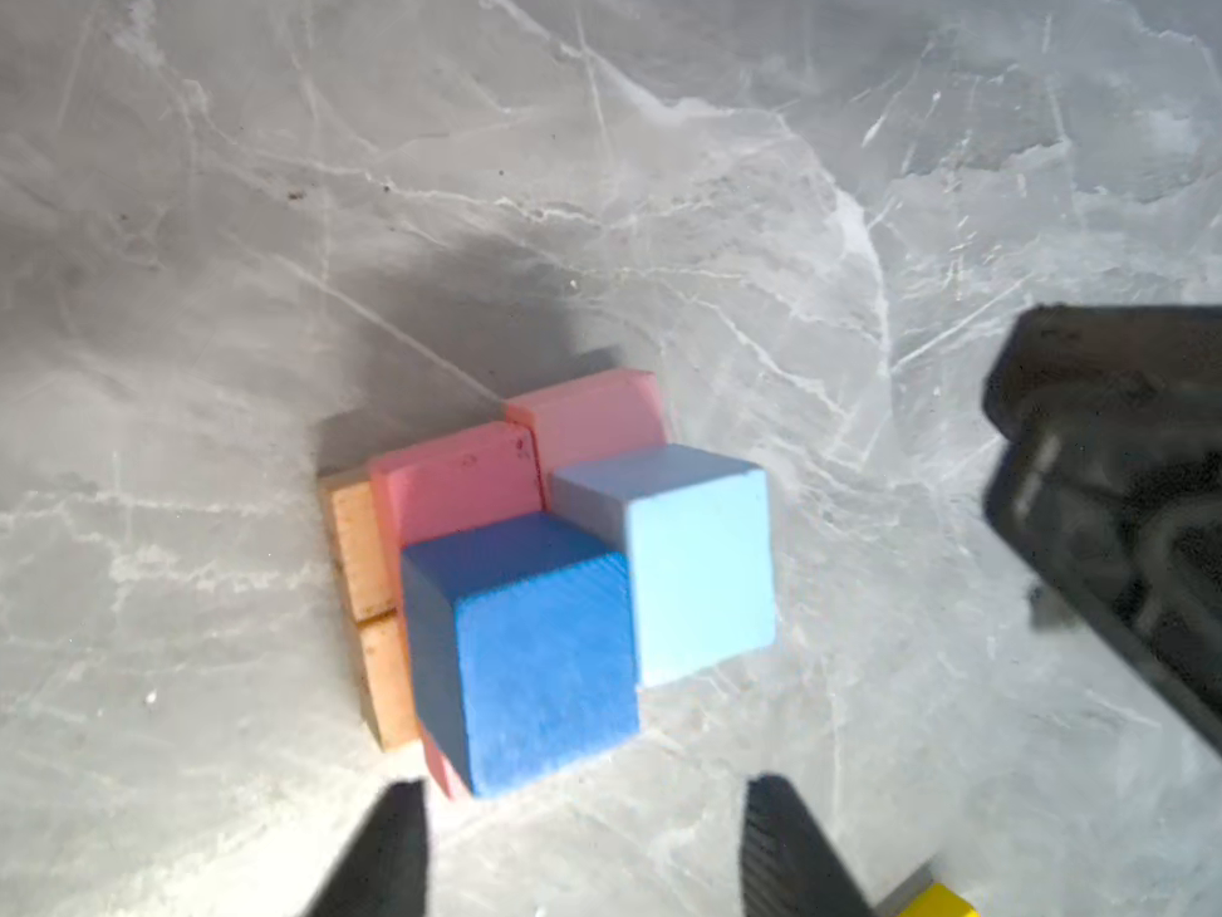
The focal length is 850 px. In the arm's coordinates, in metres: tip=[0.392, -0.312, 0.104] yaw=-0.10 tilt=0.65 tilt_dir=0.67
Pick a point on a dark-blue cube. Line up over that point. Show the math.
Dark-blue cube: pixel (523, 650)
Spot straight below the gripper: (467, 710)
Gap right in the image ≈ 0.008 m
Gap up in the image ≈ 0.007 m
Image right, in the arm's axes = (cos(yaw), sin(yaw)) = (cos(-0.10), sin(-0.10)) = (0.995, -0.100)
Image up, in the arm's axes = (-sin(yaw), cos(yaw)) = (0.100, 0.995)
Move = gap right × image right + gap up × image up = 0.008 × (0.995, -0.100) + 0.007 × (0.100, 0.995) = (0.009, 0.006) m
Target = tip + move = (0.392, -0.312) + (0.009, 0.006) = (0.401, -0.306) m
Length of the move = √(0.009² + 0.006²) = 0.011 m
Already lined up (within 0.02 m)? 0.011 < 0.02, so yes
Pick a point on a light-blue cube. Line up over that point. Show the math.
Light-blue cube: pixel (701, 558)
Spot straight below the gripper: (467, 710)
Gap right in the image ≈ 0.043 m
Gap up in the image ≈ 0.015 m
Image right, in the arm's axes = (cos(yaw), sin(yaw)) = (cos(-0.10), sin(-0.10)) = (0.995, -0.100)
Image up, in the arm's axes = (-sin(yaw), cos(yaw)) = (0.100, 0.995)
Move = gap right × image right + gap up × image up = 0.043 × (0.995, -0.100) + 0.015 × (0.100, 0.995) = (0.044, 0.011) m
Target = tip + move = (0.392, -0.312) + (0.044, 0.011) = (0.436, -0.301) m
Length of the move = √(0.044² + 0.011²) = 0.045 m
Already lined up (within 0.02 m)? 0.045 ≥ 0.02, so no
